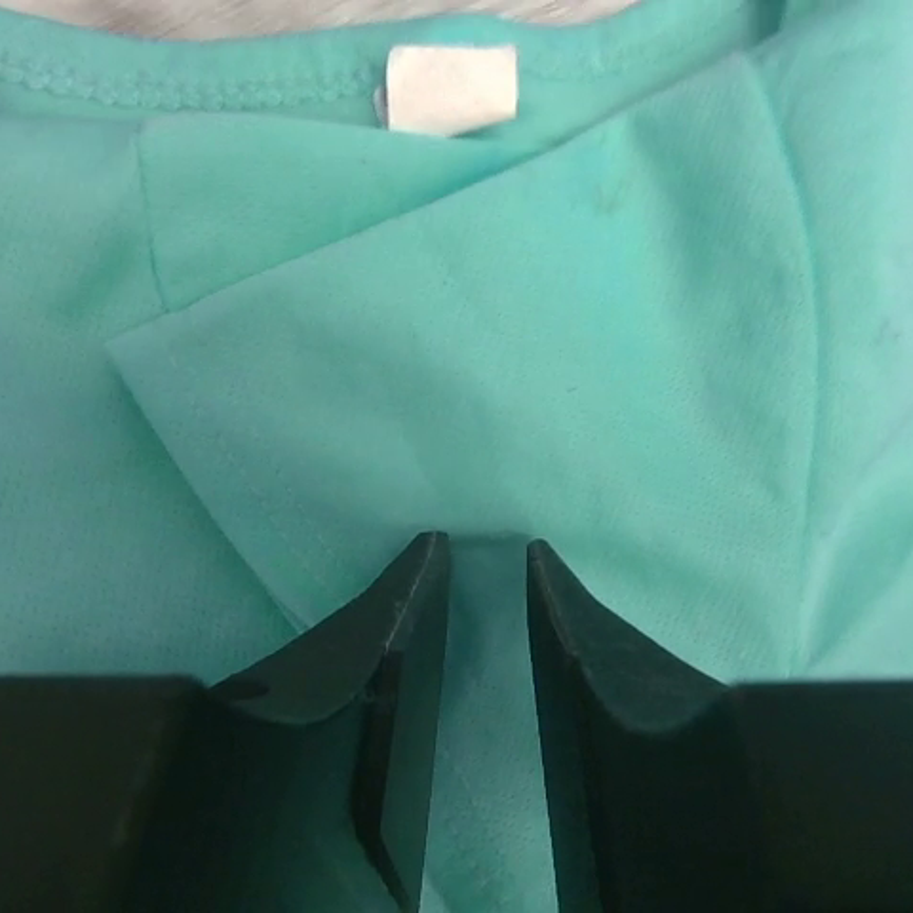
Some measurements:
Drag the teal cloth at (231, 337) horizontally toward the nearest side edge of the frame. Which of its sides is at the front, right or left? left
To drop the teal cloth at (231, 337) out of the shot soonest, which way should the camera pan, right or left? right
